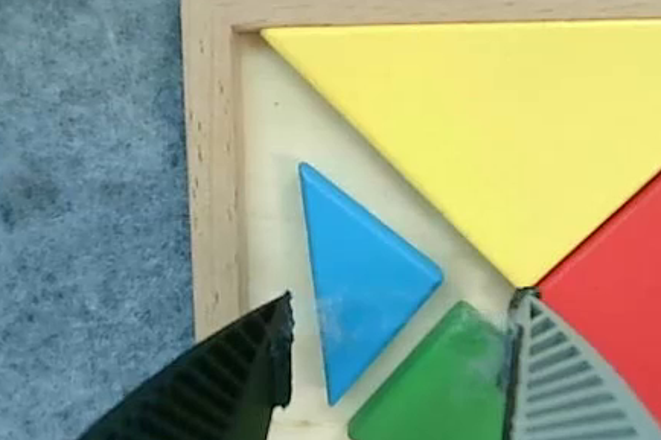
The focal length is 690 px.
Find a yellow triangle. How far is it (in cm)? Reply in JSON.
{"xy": [533, 122], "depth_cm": 12.4}
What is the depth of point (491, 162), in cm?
12.6
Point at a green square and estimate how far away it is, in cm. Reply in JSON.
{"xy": [434, 419], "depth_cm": 13.5}
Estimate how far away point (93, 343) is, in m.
0.15
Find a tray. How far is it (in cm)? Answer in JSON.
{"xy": [210, 153], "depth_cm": 13.2}
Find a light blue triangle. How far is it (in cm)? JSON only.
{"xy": [358, 274], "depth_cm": 13.3}
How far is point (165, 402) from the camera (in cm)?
9.8
